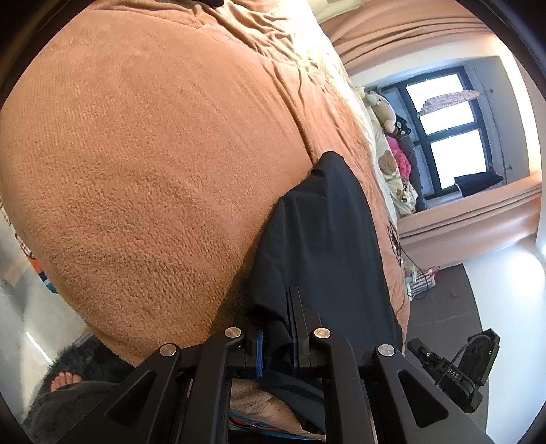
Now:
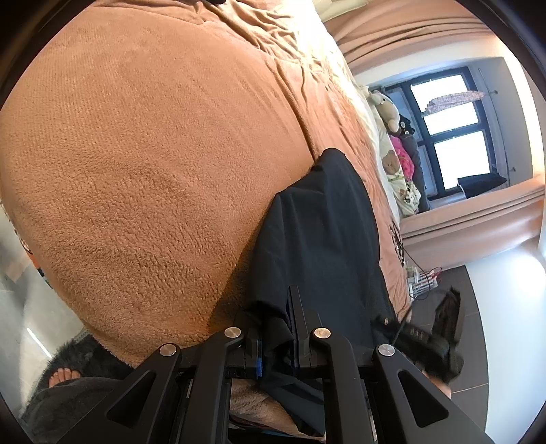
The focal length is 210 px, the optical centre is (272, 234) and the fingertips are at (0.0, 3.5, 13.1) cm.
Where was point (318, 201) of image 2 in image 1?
[320, 205]
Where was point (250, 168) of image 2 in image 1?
[252, 173]
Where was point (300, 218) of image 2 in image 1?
[303, 221]
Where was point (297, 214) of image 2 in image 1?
[300, 218]
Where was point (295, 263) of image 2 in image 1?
[297, 265]
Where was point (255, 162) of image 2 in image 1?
[256, 167]
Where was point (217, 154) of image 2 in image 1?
[219, 160]
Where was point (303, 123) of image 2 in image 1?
[301, 126]
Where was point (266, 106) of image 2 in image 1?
[265, 110]
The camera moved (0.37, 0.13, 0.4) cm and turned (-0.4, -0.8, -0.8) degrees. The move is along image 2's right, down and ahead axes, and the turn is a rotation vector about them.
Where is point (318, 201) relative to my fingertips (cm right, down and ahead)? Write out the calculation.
In image 1: (320, 205)
Lens distortion: small
With the camera's turn undone = (320, 205) rotated by (0.4, 0.8, 0.8) degrees = (324, 204)
Parallax in x = 324 - 318 = 6 px, too small to triangulate
Depth by eye: about 18.9 cm
Right of the camera = (x - centre x) * depth / focal length = (318 - 272) * 18.9 / 210 = 4.1 cm
Down from the camera = (y - centre y) * depth / focal length = (201 - 234) * 18.9 / 210 = -3.0 cm
Offset = (right, down, depth) - fingertips = (4.1, -3.0, 18.9) - (0.0, 3.5, 13.1) = (4.1, -6.5, 5.8) cm
Is that point where the fingertips would close? no
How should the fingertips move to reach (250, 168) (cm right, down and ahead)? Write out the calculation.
In image 1: (252, 173)
Lens distortion: small
With the camera's turn undone = (252, 173) rotated by (0.4, 0.8, 0.8) degrees = (256, 171)
Parallax in x = 256 - 250 = 6 px, too small to triangulate
Depth by eye: about 15.4 cm
Right of the camera: about -1.7 cm
Down from the camera: about -5.0 cm
Offset = (right, down, depth) - fingertips = (-1.7, -5.0, 15.4) - (0.0, 3.5, 13.1) = (-1.7, -8.5, 2.3) cm
Is that point where the fingertips would close? no
